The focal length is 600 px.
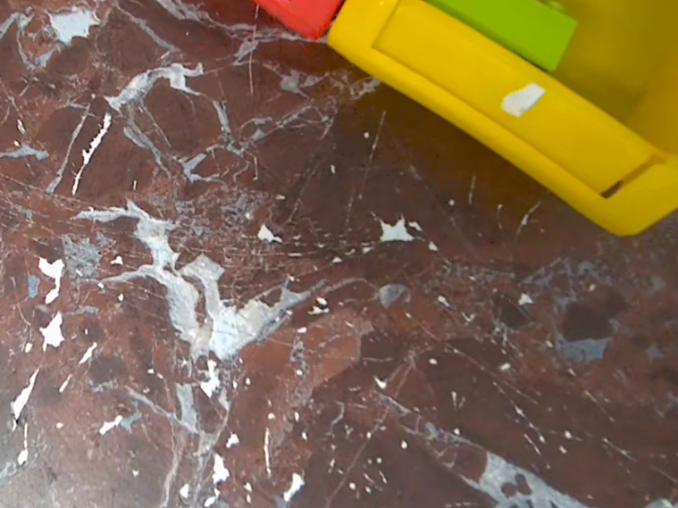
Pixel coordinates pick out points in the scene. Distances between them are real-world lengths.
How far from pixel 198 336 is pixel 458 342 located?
0.099 metres

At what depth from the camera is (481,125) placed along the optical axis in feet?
0.755

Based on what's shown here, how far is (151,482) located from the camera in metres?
0.233

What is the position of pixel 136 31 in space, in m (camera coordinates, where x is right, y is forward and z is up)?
(-0.085, 0.240, 0.089)

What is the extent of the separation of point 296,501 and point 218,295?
0.253 feet

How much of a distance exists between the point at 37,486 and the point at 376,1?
0.211 m

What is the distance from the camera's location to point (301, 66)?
0.253 meters

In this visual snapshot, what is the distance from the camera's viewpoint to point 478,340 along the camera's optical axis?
0.260m

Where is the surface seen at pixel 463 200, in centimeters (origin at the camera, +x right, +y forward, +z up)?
(4.4, 26.2, 2.1)

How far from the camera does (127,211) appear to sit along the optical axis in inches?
9.28

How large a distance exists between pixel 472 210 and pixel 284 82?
8.7cm

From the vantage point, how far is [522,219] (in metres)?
0.266

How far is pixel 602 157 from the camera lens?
22.9 centimetres

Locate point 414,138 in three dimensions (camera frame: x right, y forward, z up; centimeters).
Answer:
(2.7, 26.0, 4.4)

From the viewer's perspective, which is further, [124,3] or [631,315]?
[631,315]

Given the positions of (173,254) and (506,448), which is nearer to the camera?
(173,254)

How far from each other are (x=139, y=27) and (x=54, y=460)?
6.73 inches

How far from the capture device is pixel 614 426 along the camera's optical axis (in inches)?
10.54

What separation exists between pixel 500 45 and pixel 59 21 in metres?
0.172

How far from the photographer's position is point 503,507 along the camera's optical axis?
25.9 centimetres
